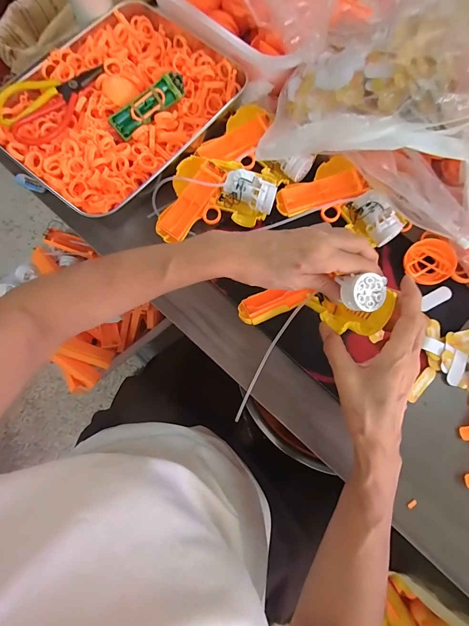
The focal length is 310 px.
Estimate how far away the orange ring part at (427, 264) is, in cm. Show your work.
Edges: (403, 261), (457, 261)
Real span ~ 7.1 cm
Apparent span = 457 - 403 = 54 px
Depth = focal length * real span / apparent span = 310 * 7.1 / 54 = 40.8 cm
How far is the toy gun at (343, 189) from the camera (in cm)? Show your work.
Edges: (319, 166), (391, 240)
Real span ~ 13.3 cm
Apparent span = sqrt((391 - 319)**2 + (240 - 166)**2) = 103 px
Depth = focal length * real span / apparent span = 310 * 13.3 / 103 = 40.0 cm
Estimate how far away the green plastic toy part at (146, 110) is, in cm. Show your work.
Edges: (115, 131), (182, 78)
Real span ~ 11.6 cm
Apparent span = sqrt((182 - 115)**2 + (131 - 78)**2) = 85 px
Depth = focal length * real span / apparent span = 310 * 11.6 / 85 = 42.3 cm
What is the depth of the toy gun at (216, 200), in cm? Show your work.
Edges: (157, 217), (265, 217)
Real span ~ 14.0 cm
Apparent span = 265 - 157 = 108 px
Depth = focal length * real span / apparent span = 310 * 14.0 / 108 = 40.2 cm
